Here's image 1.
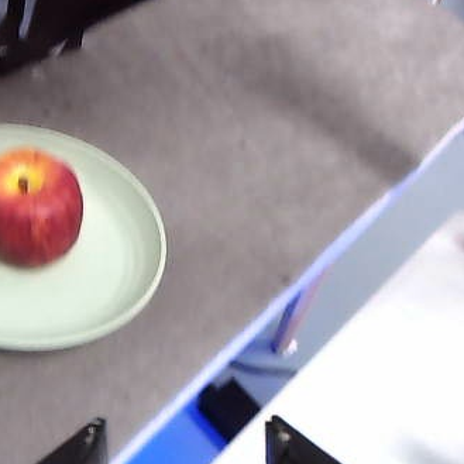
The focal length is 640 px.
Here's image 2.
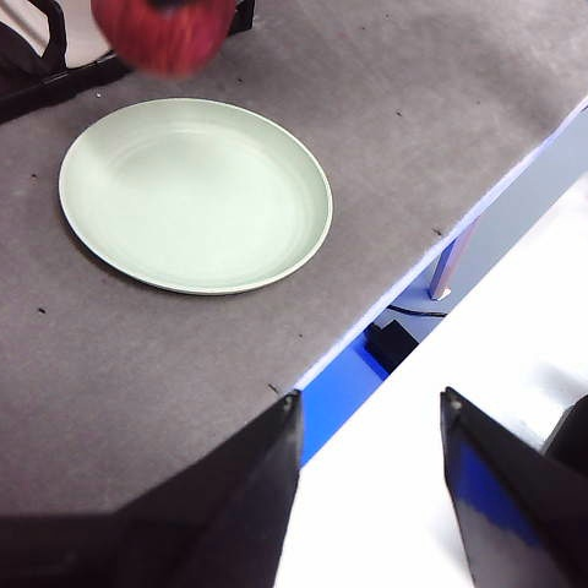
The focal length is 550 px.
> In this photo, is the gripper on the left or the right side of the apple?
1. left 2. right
2.
